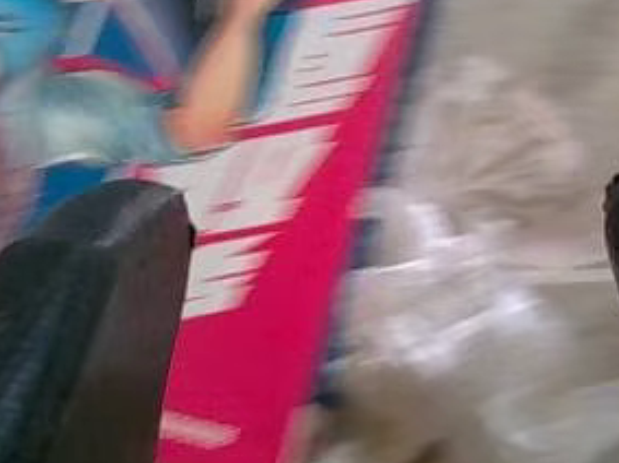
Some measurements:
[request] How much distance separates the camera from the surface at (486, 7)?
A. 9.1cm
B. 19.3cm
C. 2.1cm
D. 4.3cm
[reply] B. 19.3cm
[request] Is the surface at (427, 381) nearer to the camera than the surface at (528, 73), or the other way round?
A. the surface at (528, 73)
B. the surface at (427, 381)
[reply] B. the surface at (427, 381)
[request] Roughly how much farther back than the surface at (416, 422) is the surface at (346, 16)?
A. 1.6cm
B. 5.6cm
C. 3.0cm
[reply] C. 3.0cm
